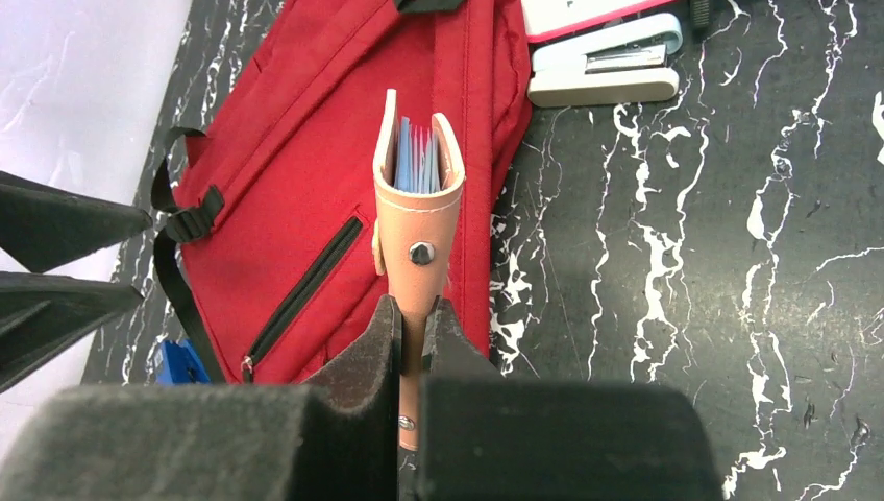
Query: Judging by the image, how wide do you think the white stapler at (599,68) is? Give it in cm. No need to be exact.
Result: 5 centimeters, roughly.
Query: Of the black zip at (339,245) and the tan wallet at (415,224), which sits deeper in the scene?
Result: The farther one is the black zip.
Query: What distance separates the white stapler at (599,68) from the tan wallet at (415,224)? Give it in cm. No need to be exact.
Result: About 27 centimeters.
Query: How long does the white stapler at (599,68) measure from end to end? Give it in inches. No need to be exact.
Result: Estimated 4 inches.
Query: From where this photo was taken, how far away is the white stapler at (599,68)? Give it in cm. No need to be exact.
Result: I'd estimate 32 centimeters.
